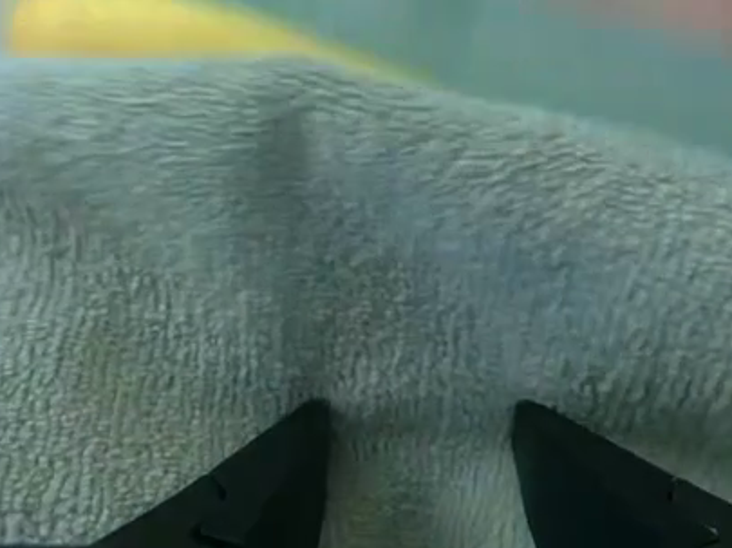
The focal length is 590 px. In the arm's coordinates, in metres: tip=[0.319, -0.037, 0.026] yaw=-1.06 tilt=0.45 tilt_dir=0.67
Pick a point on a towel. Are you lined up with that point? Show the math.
Towel: at (131, 252)
Where the gripper would land: (432, 432)
Offset right in the image ≈ -0.052 m
Offset up in the image ≈ 0.032 m
Image right, in the arm's axes = (cos(yaw), sin(yaw)) = (cos(-1.06), sin(-1.06)) = (0.489, -0.872)
Image up, in the arm's axes = (-sin(yaw), cos(yaw)) = (0.872, 0.489)
Move = offset right * image right + offset up * image up = -0.052 * (0.489, -0.872) + 0.032 * (0.872, 0.489) = (0.002, 0.061) m
New position = tip + move = (0.319, -0.037) + (0.002, 0.061) = (0.321, 0.024) m
Length of the move = sqrt(0.002^2 + 0.061^2) = 0.061 m
Lined up (within 0.02 m)? 0.061 >= 0.02, so no
